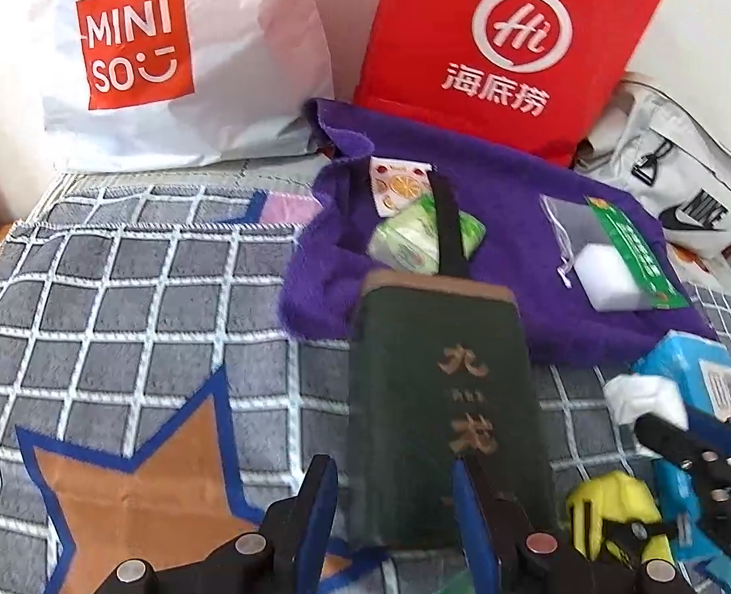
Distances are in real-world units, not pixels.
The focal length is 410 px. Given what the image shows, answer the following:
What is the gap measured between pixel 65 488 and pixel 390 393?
169mm

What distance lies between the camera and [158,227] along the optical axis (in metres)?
0.26

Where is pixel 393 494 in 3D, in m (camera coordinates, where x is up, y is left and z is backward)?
(-0.067, -0.009, -0.126)

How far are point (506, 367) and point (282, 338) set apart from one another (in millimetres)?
120

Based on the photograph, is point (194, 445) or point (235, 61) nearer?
point (194, 445)

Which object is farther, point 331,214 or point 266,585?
point 331,214

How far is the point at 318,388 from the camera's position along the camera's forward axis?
0.21 metres

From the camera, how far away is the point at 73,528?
0.13 meters

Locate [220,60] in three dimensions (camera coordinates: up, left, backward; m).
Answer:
(0.151, 0.091, -0.212)

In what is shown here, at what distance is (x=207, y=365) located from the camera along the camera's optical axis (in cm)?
20.6

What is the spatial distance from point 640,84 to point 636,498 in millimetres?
402

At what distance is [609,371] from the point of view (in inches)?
10.23

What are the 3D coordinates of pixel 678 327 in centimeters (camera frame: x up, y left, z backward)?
(-1.5, -27.8, -28.4)

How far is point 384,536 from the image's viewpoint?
0.385 feet

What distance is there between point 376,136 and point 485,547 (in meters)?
0.33

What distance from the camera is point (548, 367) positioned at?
0.816ft

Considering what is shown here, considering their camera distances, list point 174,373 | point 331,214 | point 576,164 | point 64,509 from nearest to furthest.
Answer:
point 64,509, point 174,373, point 331,214, point 576,164

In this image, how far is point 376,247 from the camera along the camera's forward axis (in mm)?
252

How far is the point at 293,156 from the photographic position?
1.095 feet

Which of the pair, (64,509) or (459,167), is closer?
(64,509)

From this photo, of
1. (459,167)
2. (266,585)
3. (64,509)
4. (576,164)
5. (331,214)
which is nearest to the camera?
(266,585)

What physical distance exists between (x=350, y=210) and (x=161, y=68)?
169 mm

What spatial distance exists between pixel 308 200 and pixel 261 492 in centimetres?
21.1
